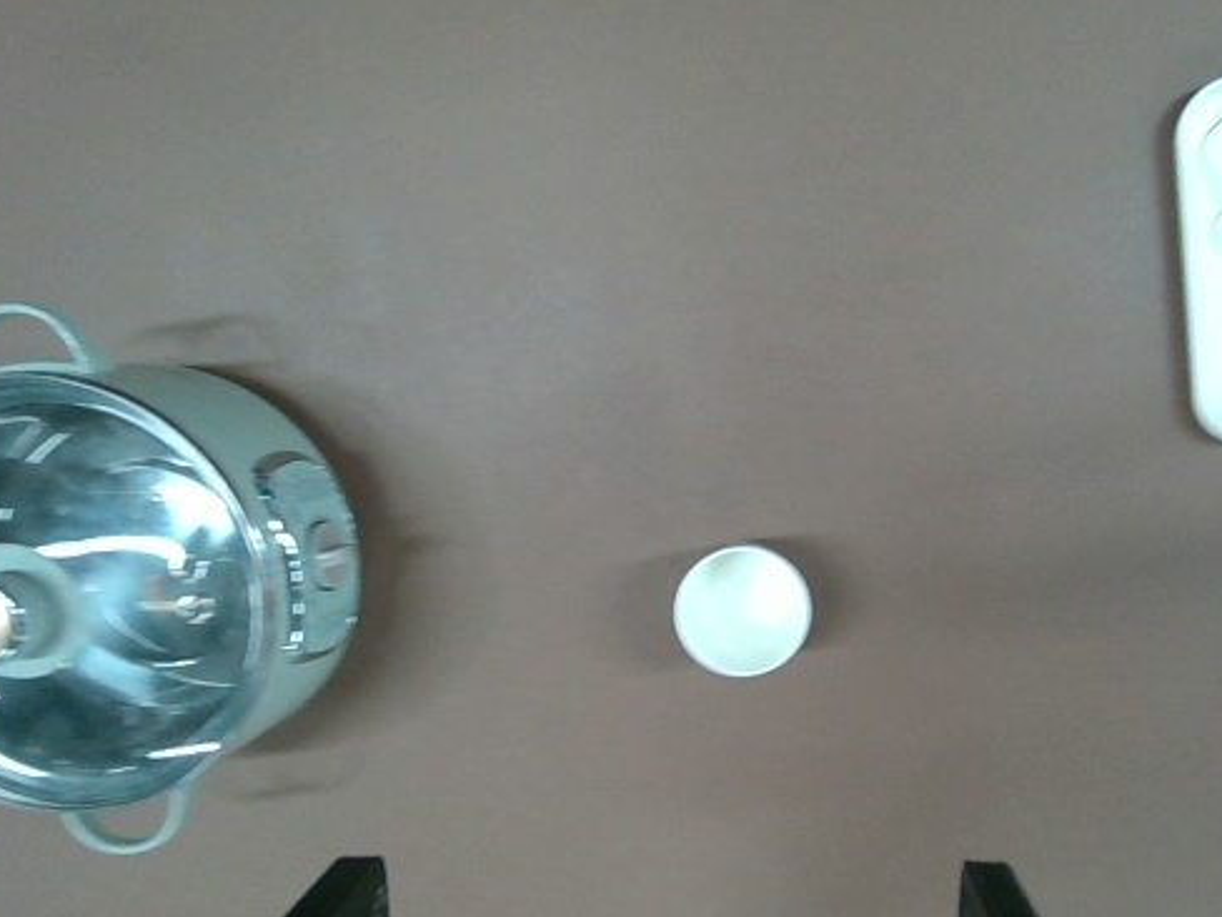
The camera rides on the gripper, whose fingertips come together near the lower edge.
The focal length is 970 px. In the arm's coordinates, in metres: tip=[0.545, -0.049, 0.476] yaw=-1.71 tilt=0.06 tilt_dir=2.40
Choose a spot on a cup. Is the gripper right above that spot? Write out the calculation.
Cup: pixel (744, 610)
Spot straight below the gripper: (738, 564)
Offset right in the picture: about 0.003 m
Offset up in the picture: about -0.027 m
Picture right, in the arm's axes = (cos(yaw), sin(yaw)) = (cos(-1.71), sin(-1.71)) = (-0.139, -0.990)
Picture up, in the arm's axes = (-sin(yaw), cos(yaw)) = (0.990, -0.139)
Move = offset right * picture right + offset up * picture up = 0.003 * (-0.139, -0.990) + (-0.027) * (0.990, -0.139) = (-0.027, 0.001) m
New position = tip + move = (0.545, -0.049) + (-0.027, 0.001) = (0.518, -0.048) m
Distance to move = sqrt((-0.027)^2 + 0.001^2) = 0.027 m
Lined up (within 0.02 m)? 0.027 >= 0.02, so no
